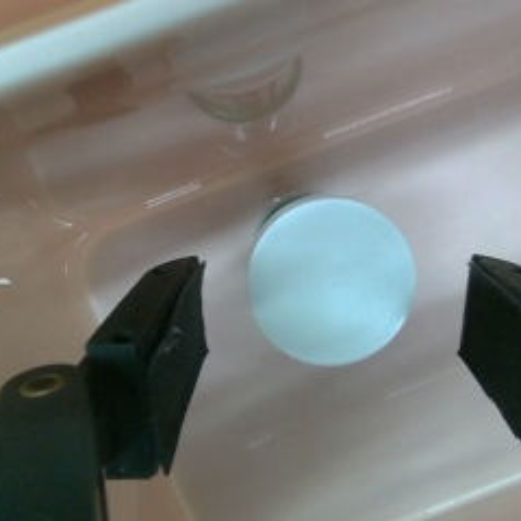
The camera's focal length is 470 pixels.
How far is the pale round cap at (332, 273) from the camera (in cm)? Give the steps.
True size: about 3.9 cm
Endpoints: (332, 198), (332, 365)
Size in the image = 365 - 198 = 167 px
Depth = focal length * true size / size in the image = 470 * 3.9 / 167 = 11.0 cm
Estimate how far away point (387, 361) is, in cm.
17.0
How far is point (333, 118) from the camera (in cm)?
15.6
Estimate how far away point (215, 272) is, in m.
0.162
